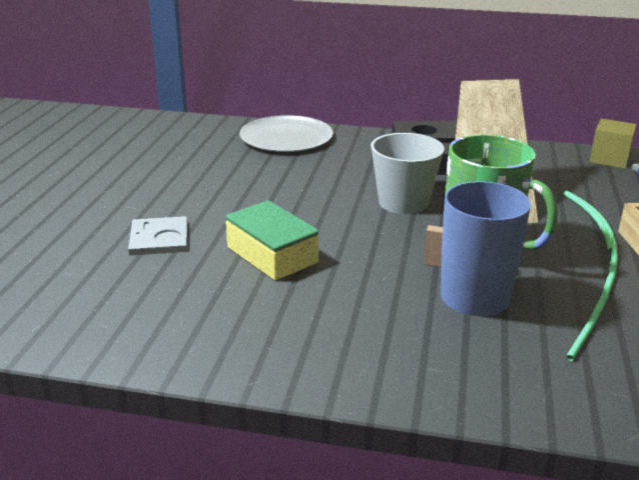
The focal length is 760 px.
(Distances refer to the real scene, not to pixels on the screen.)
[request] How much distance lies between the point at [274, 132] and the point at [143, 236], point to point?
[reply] 35.3 centimeters.
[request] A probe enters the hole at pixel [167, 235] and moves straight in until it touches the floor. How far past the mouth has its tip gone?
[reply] 0.3 centimeters.
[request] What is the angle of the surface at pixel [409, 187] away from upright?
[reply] 10 degrees.
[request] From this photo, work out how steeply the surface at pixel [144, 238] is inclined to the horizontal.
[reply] 0 degrees.
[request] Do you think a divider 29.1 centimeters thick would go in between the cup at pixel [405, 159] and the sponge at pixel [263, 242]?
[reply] No.
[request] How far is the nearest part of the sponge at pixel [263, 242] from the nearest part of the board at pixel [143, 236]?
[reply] 4.5 centimeters.
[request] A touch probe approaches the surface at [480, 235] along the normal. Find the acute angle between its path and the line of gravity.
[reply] 89 degrees.
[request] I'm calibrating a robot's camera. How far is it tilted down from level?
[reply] 30 degrees.
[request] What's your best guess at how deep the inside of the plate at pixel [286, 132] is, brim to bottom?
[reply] 0.8 centimeters.
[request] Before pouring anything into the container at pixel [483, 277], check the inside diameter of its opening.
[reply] 7.6 centimeters.
